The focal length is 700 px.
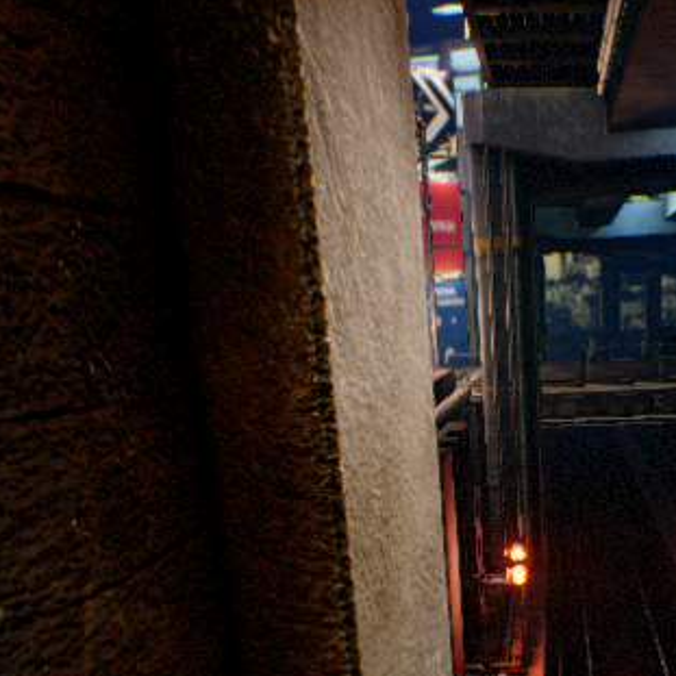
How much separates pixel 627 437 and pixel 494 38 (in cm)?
3279

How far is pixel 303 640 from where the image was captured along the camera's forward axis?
197 cm

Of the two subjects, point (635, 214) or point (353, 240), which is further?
point (635, 214)

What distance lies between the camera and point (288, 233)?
1.92 meters

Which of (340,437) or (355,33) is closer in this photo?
(340,437)

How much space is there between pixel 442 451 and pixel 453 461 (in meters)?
1.25

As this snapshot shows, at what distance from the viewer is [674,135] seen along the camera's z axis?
2009 centimetres

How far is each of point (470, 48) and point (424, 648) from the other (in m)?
64.0

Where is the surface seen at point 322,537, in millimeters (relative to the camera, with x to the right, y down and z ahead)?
(-36, 569, 1932)

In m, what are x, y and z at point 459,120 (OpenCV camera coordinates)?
(10.76, -17.59, 61.39)

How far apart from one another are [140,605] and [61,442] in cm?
43

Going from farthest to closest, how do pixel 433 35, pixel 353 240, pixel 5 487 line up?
1. pixel 433 35
2. pixel 353 240
3. pixel 5 487

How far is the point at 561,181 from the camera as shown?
22.5 metres

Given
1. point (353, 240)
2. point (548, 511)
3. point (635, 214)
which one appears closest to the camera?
point (353, 240)

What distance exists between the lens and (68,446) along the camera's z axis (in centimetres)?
153

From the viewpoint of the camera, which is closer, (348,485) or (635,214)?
(348,485)

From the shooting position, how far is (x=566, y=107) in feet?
69.0

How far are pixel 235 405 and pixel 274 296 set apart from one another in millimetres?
317

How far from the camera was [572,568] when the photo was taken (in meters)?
25.1

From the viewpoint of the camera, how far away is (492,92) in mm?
21660

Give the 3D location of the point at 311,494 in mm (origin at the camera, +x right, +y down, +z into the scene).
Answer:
(-63, 444, 1936)

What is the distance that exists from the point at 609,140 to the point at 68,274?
2165cm

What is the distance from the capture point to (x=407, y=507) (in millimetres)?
2631
